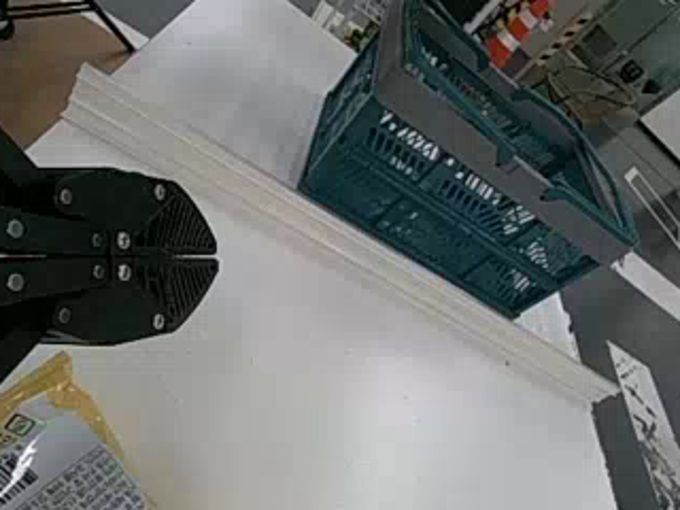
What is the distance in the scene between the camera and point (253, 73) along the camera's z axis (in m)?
0.510

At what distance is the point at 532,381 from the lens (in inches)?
19.17

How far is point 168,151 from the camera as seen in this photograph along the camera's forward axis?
354mm

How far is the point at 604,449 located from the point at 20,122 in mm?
2338

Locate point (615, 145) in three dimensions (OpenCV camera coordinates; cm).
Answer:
(373.9, -148.9, 607.2)

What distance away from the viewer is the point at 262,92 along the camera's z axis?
49.8cm

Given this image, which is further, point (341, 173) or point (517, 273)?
point (517, 273)

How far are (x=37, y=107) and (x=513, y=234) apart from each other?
4.269 feet

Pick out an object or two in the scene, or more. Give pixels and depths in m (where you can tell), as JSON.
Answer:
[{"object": "crate", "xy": [498, 251], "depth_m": 0.451}, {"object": "white bench", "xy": [360, 394], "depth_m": 0.349}, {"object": "pale strip", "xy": [326, 236], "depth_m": 0.396}, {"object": "yellow snack bag", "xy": [60, 468]}]

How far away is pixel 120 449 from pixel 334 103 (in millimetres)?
388

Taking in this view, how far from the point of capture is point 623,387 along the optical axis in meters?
2.288

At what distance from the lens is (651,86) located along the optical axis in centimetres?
690.5

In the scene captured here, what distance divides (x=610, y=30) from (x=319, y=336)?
7640 millimetres

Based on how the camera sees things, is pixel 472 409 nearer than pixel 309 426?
No

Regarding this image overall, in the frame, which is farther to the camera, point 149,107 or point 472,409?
point 472,409

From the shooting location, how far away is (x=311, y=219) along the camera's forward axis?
0.384 m

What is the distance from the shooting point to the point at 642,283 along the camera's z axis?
11.277 feet

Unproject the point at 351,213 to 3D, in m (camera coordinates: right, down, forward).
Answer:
(0.012, -0.040, 0.449)
